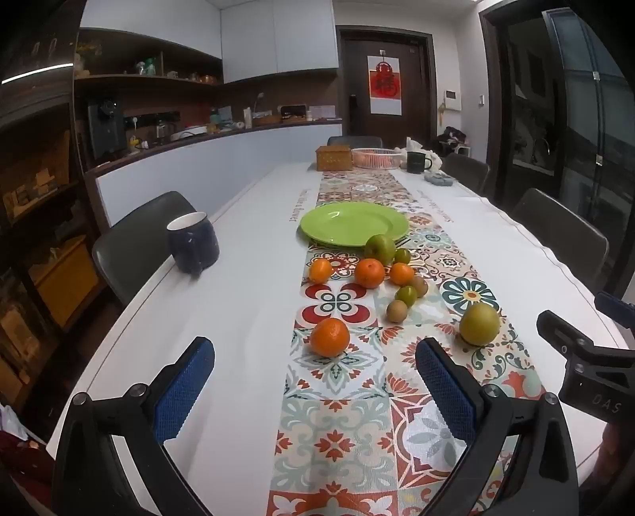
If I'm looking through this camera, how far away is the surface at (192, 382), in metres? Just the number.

0.081

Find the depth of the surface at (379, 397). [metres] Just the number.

0.198

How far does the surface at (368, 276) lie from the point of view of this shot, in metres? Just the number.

0.314

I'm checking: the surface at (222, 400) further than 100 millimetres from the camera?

yes

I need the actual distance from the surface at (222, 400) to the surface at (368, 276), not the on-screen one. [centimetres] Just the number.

22.9

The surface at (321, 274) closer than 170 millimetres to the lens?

no

